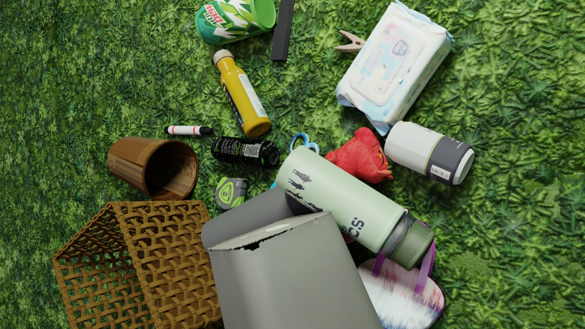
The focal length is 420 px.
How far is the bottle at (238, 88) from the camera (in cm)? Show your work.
Edges: (219, 50), (261, 134)
True span across the line of sight: about 18.3 cm
Span in pixels = sqrt((261 - 219)^2 + (134 - 50)^2) = 94 px
Depth = focal length * true span / span in pixels = 420 * 18.3 / 94 = 81.8 cm
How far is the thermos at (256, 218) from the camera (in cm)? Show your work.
Edges: (202, 244), (306, 207)
True span across the line of sight: about 19.8 cm
Span in pixels = sqrt((306 - 202)^2 + (244 - 207)^2) = 110 px
Depth = focal length * true span / span in pixels = 420 * 19.8 / 110 = 75.6 cm
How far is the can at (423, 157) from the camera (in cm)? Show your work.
Edges: (387, 134), (469, 169)
True span across the line of sight: about 13.0 cm
Span in pixels = sqrt((469 - 387)^2 + (169 - 134)^2) = 89 px
Depth = focal length * true span / span in pixels = 420 * 13.0 / 89 = 61.3 cm
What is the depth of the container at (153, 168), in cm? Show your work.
Edges: (107, 162), (199, 170)
True span across the line of sight: about 19.7 cm
Span in pixels = sqrt((199 - 107)^2 + (170 - 162)^2) = 92 px
Depth = focal length * true span / span in pixels = 420 * 19.7 / 92 = 89.9 cm
